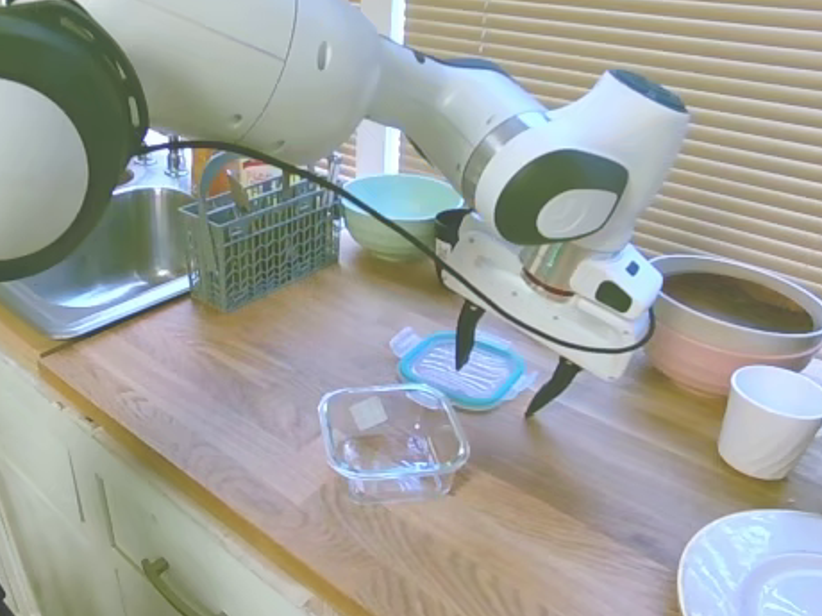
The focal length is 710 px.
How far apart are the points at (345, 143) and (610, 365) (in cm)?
36.9
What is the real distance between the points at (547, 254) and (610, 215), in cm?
7.8
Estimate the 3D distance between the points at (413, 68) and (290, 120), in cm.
20.1
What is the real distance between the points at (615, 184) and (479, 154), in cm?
10.0
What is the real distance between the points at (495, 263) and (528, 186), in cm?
18.3
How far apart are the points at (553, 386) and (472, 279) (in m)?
0.132
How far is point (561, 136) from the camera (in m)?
0.502
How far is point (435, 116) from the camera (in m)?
0.566
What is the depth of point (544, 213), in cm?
50.8
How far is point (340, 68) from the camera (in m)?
0.365
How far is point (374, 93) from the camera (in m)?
0.395
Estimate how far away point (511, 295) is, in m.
0.676
